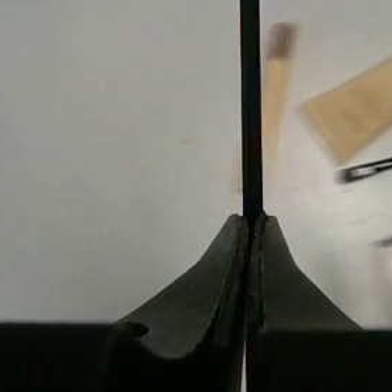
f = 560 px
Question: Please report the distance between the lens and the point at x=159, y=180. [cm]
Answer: 40.6 centimetres.

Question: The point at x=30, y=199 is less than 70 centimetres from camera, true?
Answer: Yes.

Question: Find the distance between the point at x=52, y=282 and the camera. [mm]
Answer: 408 millimetres.

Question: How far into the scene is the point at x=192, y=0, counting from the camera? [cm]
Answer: 41.9 centimetres.

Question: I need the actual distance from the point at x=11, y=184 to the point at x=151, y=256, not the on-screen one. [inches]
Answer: 4.5 inches.

